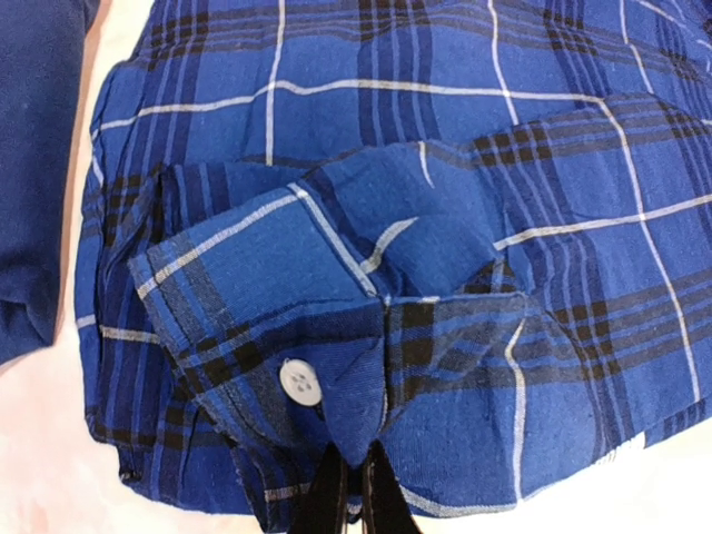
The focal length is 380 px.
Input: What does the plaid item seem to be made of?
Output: Woven fabric, possibly cotton
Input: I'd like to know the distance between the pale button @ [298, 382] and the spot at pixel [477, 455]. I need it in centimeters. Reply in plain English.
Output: The distance is about 5.6 cm.
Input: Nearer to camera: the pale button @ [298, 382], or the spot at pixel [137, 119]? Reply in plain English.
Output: The pale button @ [298, 382] sits closer.
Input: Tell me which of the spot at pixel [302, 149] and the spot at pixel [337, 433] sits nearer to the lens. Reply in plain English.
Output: The spot at pixel [337, 433] sits closer.
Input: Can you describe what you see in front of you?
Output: A crumpled blue plaid garment with dark and white stripes is spread over a pale surface, and a button shows on a folded part of it. A plain dark blue piece of fabric lies at the left edge. Dark gripper tips reach in from the bottom.
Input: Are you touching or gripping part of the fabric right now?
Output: Yes, the dark gripper tips at the bottom edge are on a part of the fabric.
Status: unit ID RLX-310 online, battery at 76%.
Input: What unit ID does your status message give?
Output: The unit ID is RLX-310.
